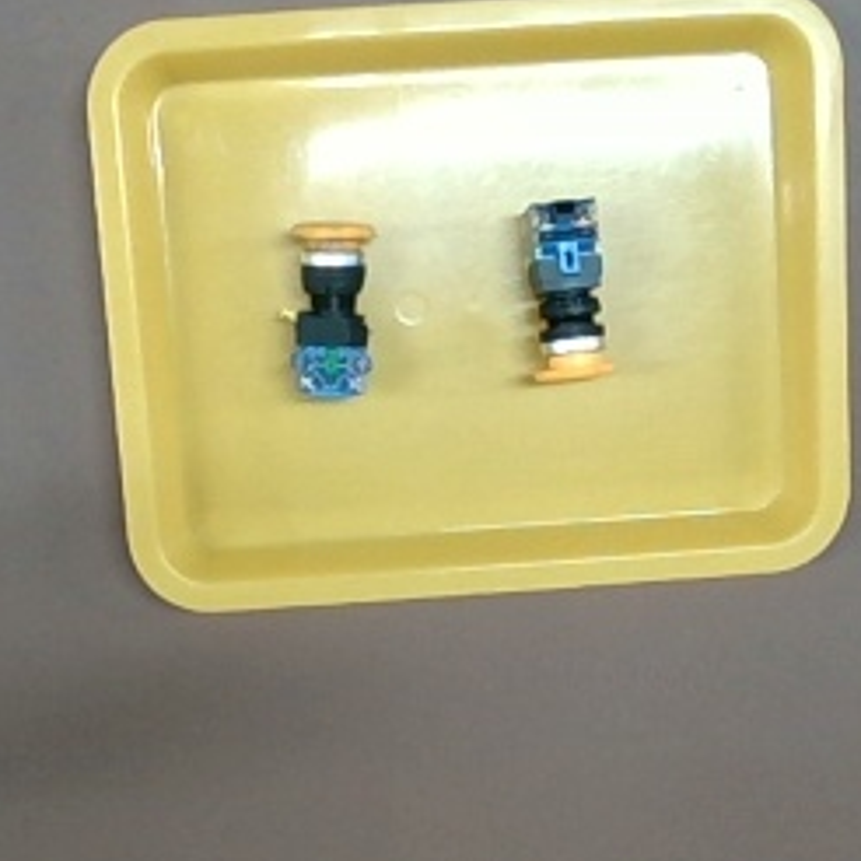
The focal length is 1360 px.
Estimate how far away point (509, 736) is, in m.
0.665
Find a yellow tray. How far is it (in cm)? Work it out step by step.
Position in the image: (425, 124)
Endpoints: (109, 320), (840, 276)
Span in the image = √((840 - 109)² + (320 - 276)²) = 732 px
True span ≈ 33.1 cm
Depth = focal length · true span / span in the image = 1360 · 33.1 / 732 = 61.5 cm
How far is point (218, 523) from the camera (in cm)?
64.7
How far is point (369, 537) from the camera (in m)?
0.650
